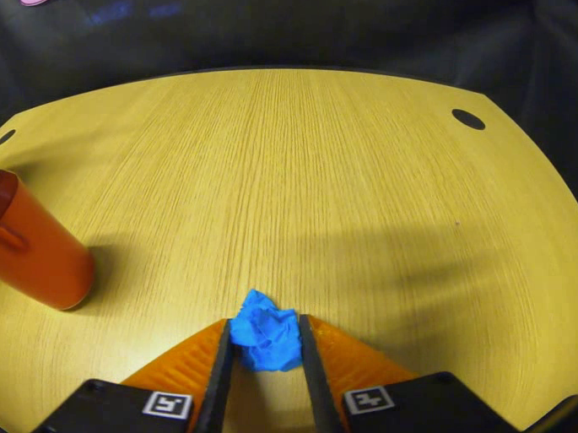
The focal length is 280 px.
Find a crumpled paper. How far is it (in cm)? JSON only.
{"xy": [266, 338], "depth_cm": 13.8}
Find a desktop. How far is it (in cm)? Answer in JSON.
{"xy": [316, 177], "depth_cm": 24.1}
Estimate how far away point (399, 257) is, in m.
0.185
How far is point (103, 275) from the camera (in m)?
0.188
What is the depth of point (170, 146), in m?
0.284
